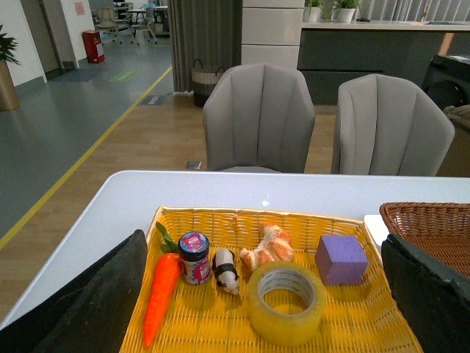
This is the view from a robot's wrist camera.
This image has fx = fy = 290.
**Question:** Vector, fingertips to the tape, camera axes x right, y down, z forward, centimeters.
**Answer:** (5.5, 17.1, 27.4)

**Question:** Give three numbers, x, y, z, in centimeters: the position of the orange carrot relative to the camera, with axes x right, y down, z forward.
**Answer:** (-10.5, 14.7, 44.4)

